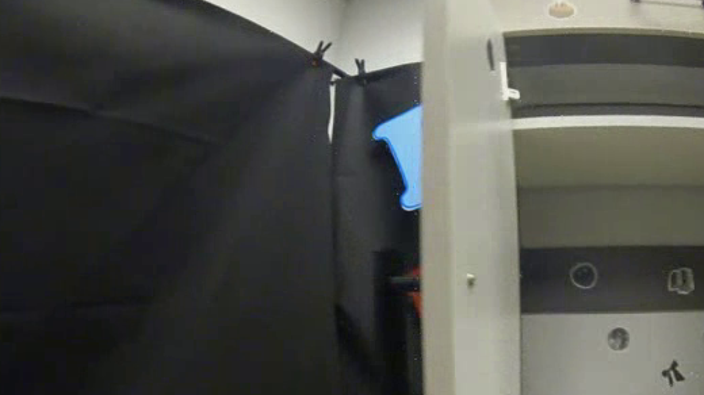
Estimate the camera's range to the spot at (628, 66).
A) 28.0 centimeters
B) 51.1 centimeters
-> B
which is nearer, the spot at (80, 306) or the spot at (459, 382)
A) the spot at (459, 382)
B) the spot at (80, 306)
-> A
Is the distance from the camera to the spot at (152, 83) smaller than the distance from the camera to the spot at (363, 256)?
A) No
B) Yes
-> B
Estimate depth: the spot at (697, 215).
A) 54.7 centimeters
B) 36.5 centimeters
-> A
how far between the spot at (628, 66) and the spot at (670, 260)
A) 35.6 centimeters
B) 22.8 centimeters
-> A
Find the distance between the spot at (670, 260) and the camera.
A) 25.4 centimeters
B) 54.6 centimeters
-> B
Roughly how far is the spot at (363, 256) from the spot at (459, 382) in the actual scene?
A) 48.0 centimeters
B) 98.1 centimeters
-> B
